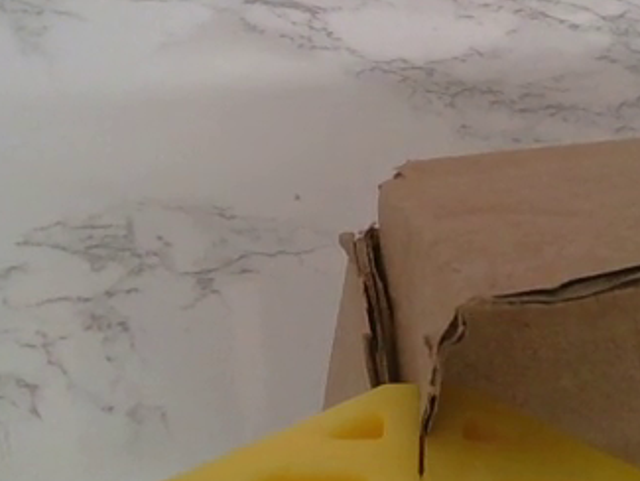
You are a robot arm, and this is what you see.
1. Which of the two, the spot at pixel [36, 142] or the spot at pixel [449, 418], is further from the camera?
the spot at pixel [36, 142]
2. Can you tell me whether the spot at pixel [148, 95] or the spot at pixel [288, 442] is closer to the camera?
the spot at pixel [288, 442]
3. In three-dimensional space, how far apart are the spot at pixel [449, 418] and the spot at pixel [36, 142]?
25 centimetres
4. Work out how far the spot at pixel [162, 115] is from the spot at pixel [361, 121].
8 centimetres
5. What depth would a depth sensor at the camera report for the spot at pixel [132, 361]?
26 centimetres
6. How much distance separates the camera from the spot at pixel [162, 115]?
30 centimetres
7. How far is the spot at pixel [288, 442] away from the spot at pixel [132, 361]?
19 centimetres
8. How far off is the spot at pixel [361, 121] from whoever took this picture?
30 centimetres
